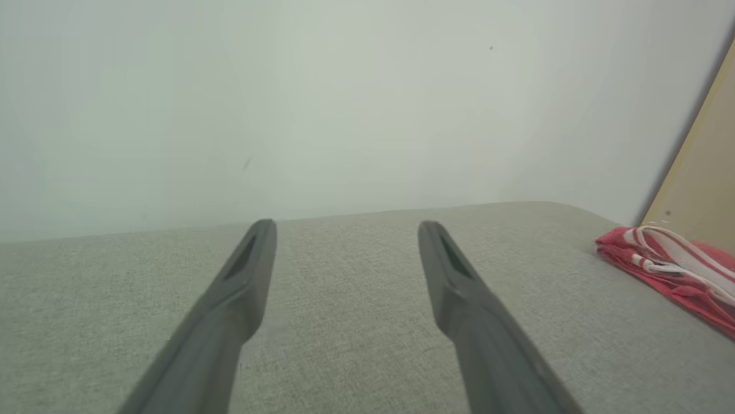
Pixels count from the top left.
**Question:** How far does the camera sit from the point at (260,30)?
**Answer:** ~0.402m

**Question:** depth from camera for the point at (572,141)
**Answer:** ~0.749m

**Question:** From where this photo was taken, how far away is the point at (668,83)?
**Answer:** ~0.795m

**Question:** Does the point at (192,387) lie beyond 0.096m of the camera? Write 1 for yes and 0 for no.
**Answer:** 0

